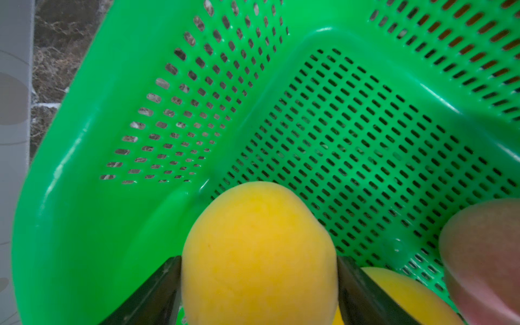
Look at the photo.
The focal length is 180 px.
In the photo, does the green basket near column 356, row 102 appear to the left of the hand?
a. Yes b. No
b
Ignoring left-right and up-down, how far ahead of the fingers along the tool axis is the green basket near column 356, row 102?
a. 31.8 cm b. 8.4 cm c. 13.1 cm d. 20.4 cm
b
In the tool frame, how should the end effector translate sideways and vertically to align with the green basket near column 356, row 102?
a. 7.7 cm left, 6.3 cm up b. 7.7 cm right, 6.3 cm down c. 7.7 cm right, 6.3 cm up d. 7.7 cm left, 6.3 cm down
c
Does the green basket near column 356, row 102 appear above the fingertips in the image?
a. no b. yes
b
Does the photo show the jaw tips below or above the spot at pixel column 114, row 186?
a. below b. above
a
